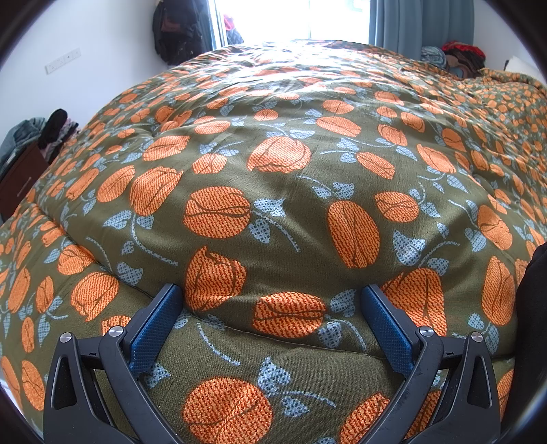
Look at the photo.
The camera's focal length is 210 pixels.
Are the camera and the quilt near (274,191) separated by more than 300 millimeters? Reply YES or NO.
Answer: NO
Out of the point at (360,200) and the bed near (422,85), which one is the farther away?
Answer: bed near (422,85)
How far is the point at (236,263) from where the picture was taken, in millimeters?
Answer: 100
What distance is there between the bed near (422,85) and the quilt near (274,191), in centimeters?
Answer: 64.1
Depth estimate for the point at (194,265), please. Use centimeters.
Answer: 10.0
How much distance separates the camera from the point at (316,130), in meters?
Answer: 0.166
